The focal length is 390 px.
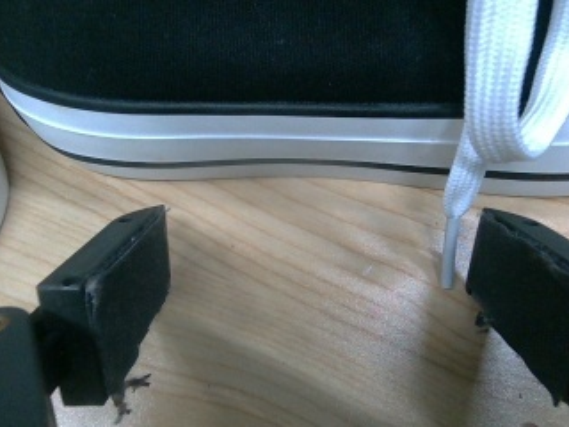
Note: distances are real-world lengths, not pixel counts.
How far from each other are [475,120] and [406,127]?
19 mm

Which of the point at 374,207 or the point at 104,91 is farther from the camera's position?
the point at 374,207

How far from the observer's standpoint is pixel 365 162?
105mm

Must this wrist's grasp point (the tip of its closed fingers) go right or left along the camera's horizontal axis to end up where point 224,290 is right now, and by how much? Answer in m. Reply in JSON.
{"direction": "left", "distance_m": 0.023}

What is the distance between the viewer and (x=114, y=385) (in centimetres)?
6.5

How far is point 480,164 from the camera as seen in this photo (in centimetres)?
8.5

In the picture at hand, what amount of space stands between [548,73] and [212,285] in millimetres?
93

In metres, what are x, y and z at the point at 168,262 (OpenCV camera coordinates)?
(-0.030, 0.012, 0.098)

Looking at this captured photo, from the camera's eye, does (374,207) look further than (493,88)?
Yes

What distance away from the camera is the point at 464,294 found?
0.102m

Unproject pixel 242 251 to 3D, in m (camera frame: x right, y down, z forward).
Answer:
(-0.012, 0.011, 0.107)

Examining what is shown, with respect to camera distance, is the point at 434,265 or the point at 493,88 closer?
the point at 493,88

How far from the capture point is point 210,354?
9.5 cm

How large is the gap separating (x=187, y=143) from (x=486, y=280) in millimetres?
76

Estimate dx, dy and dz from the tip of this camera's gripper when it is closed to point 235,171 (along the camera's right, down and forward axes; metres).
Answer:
(-0.022, -0.019, 0.000)

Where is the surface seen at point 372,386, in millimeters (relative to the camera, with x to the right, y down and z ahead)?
(21, 41, 92)

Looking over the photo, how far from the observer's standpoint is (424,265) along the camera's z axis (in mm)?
106

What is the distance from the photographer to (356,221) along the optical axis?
11.2 centimetres

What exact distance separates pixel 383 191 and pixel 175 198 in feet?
0.204

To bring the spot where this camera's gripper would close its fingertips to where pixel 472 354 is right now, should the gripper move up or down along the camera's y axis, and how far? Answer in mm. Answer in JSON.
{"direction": "down", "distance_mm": 28}

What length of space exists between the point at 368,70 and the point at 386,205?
4.2 cm

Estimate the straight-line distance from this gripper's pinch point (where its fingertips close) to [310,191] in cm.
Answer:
1.3

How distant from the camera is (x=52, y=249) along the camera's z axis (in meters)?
0.107

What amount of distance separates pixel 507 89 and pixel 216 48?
58 mm

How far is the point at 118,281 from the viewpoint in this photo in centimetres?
6.6
